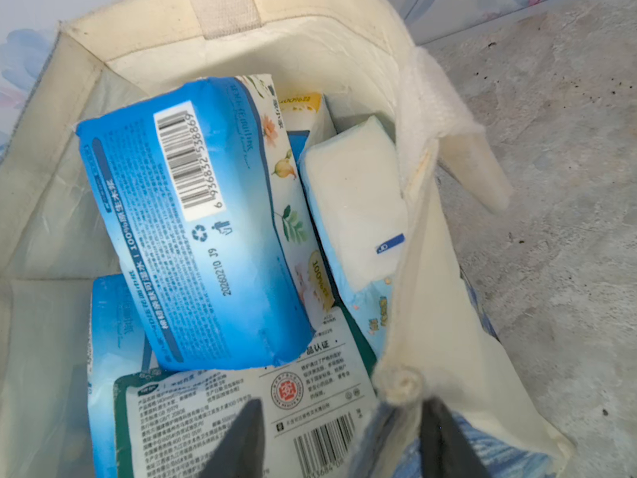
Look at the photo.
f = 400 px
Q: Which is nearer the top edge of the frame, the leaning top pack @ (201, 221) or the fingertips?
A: the leaning top pack @ (201, 221)
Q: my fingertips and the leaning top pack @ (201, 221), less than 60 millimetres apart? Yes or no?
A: no
